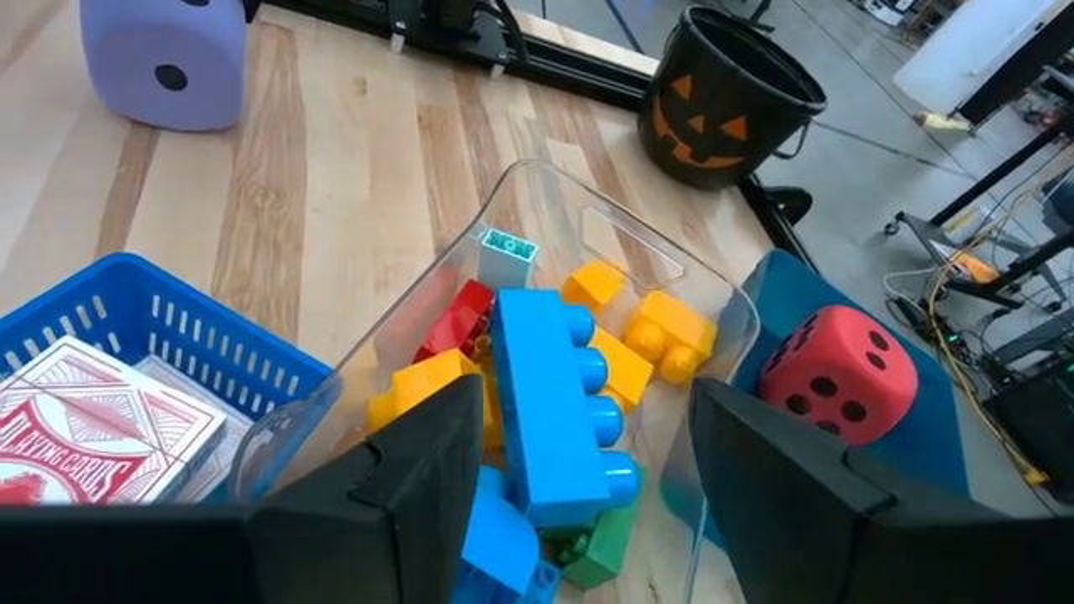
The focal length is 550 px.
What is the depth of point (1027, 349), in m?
2.681
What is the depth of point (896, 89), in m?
5.084
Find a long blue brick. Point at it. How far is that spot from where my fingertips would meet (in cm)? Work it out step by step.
Where the fingertips would meet: pixel (590, 398), depth ≈ 10.9 cm
Long blue brick: pixel (563, 403), depth ≈ 27.1 cm
Ahead = object depth - fingertip depth = 27.1 - 10.9 = 16.2 cm
Right of the fingertips ≈ 0.2 cm
Down from the fingertips ≈ 3.0 cm
Distance = √(ahead² + right² + down²) = √(16.2² + 0.2² + 3.0²) = 16.5 cm
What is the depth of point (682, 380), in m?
0.398
